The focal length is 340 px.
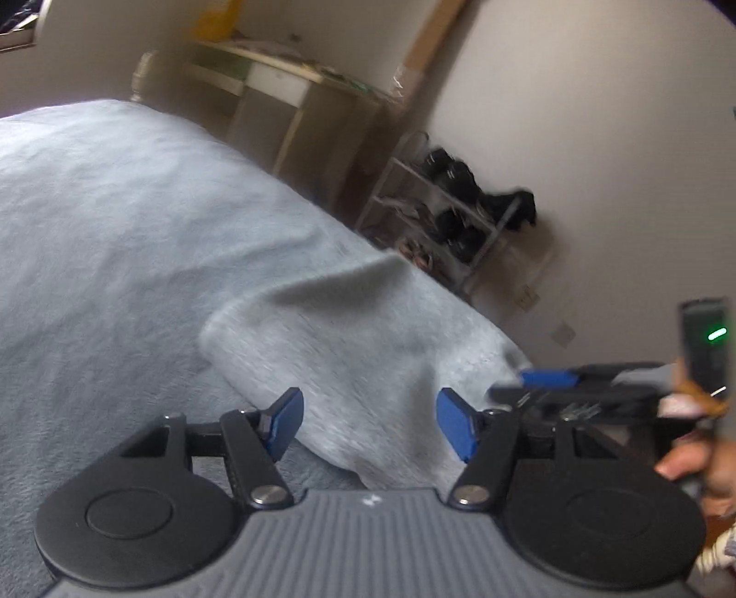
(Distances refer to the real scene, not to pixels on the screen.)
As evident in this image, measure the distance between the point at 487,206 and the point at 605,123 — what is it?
635 millimetres

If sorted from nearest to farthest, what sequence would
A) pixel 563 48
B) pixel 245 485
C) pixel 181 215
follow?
pixel 245 485 → pixel 181 215 → pixel 563 48

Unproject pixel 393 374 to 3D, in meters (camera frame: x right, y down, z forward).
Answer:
(0.020, 0.051, 0.287)

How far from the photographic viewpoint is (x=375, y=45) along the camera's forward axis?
118.7 cm

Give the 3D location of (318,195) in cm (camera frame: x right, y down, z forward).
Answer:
(-22.8, -53.0, 147.9)

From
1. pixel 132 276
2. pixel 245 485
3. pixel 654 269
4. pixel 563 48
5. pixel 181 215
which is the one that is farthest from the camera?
pixel 654 269

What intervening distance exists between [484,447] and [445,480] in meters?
0.177

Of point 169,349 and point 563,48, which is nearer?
point 169,349

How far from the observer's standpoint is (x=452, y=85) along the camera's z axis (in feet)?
3.805

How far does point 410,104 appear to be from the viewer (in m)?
1.216

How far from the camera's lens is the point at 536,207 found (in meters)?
1.207

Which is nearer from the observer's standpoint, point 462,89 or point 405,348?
point 405,348

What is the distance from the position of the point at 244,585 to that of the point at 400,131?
4.832 ft

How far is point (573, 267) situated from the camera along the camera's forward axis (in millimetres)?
1224

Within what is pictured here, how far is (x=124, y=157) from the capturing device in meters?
0.401

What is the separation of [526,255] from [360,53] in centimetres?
114.9

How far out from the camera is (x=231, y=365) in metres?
0.235

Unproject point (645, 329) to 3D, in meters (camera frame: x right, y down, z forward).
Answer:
(1.222, 0.070, 1.160)

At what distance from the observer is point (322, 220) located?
56.1 centimetres

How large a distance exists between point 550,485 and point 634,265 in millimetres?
1499

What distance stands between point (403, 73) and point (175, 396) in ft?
4.729

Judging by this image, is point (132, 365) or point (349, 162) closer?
point (132, 365)

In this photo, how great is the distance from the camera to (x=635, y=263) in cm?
109.4
